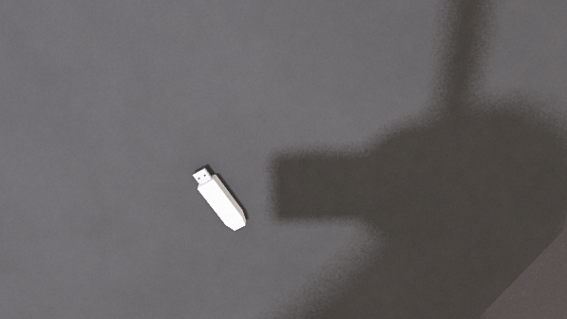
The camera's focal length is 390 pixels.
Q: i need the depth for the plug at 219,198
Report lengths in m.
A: Close to 0.205 meters.
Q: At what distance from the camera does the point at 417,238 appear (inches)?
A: The depth is 9.0 inches.
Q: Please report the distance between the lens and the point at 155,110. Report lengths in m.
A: About 0.190 meters from the camera.
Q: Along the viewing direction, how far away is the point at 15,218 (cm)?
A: I'd estimate 21.7 centimeters.
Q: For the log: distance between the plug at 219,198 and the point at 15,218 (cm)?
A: About 11.7 centimeters.
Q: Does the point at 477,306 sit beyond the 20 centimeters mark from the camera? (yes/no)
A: Yes
